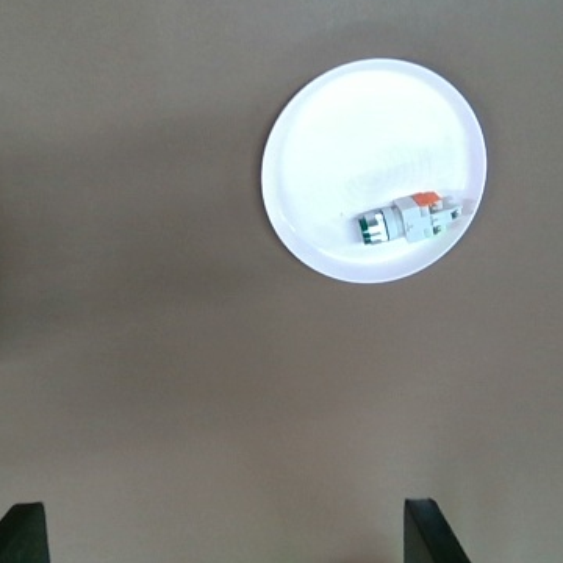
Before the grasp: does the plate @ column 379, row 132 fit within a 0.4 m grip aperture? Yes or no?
yes

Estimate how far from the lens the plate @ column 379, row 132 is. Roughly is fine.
about 0.50 m

